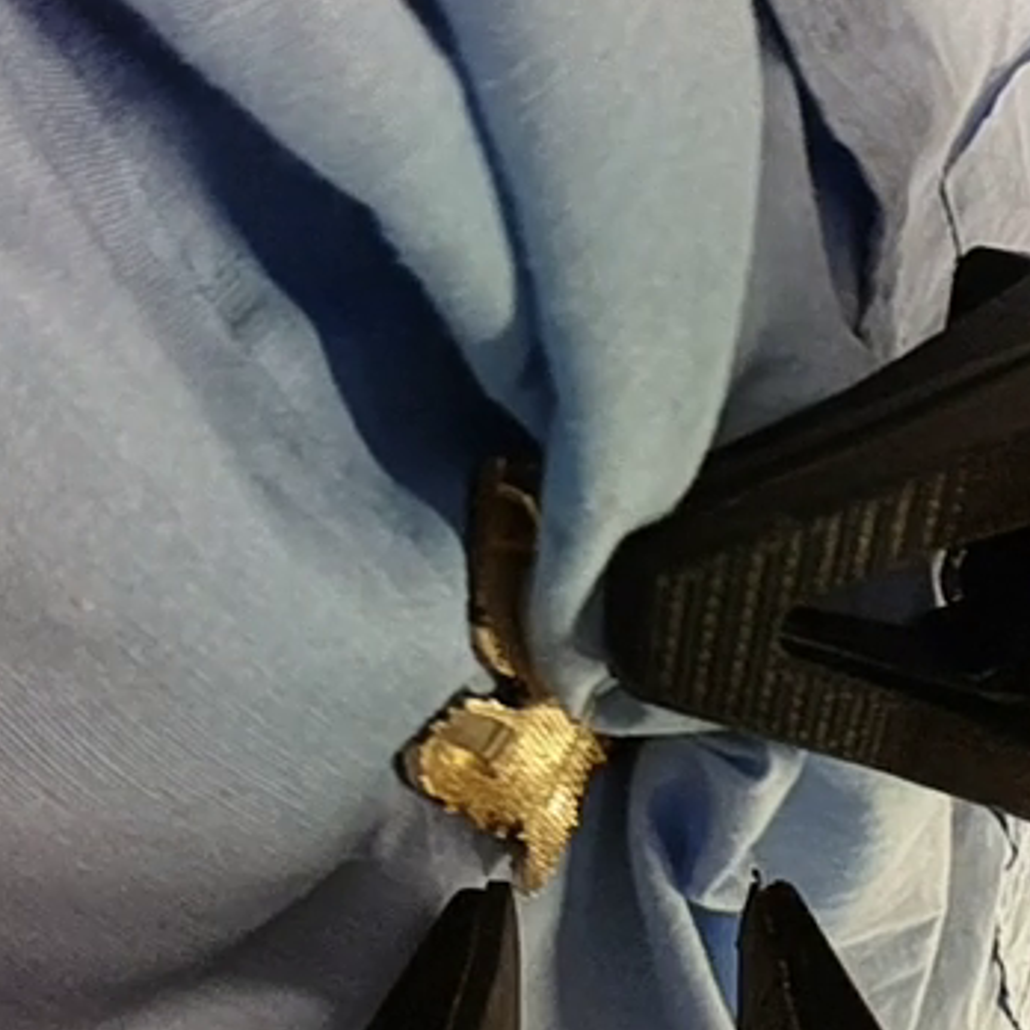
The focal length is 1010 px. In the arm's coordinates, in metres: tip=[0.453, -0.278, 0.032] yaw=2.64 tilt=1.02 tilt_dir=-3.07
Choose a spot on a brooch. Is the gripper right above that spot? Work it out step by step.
Brooch: at (501, 771)
Where the gripper would land: (530, 906)
Offset right in the picture ≈ -0.007 m
Offset up in the picture ≈ 0.018 m
Picture right, in the arm's axes = (cos(yaw), sin(yaw)) = (cos(2.64), sin(2.64)) = (-0.877, 0.481)
Picture up, in the arm's axes = (-sin(yaw), cos(yaw)) = (-0.481, -0.877)
Move = offset right × picture right + offset up × picture up = -0.007 × (-0.877, 0.481) + 0.018 × (-0.481, -0.877) = (-0.003, -0.019) m
Target = tip + move = (0.453, -0.278) + (-0.003, -0.019) = (0.450, -0.297) m
Length of the move = √((-0.003)² + (-0.019)²) = 0.019 m
Lined up (within 0.02 m)? 0.019 < 0.02, so yes
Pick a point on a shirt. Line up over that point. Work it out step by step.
Shirt: at (63, 466)
Where the gripper would land: (530, 906)
Offset right in the picture ≈ -0.048 m
Offset up in the picture ≈ 0.048 m
Picture right, in the arm's axes = (cos(yaw), sin(yaw)) = (cos(2.64), sin(2.64)) = (-0.877, 0.481)
Picture up, in the arm's axes = (-sin(yaw), cos(yaw)) = (-0.481, -0.877)
Move = offset right × picture right + offset up × picture up = -0.048 × (-0.877, 0.481) + 0.048 × (-0.481, -0.877) = (0.019, -0.065) m
Target = tip + move = (0.453, -0.278) + (0.019, -0.065) = (0.472, -0.343) m
Length of the move = √(0.019² + (-0.065)²) = 0.068 m
Lined up before moving (within 0.02 m)? 0.068 ≥ 0.02, so no
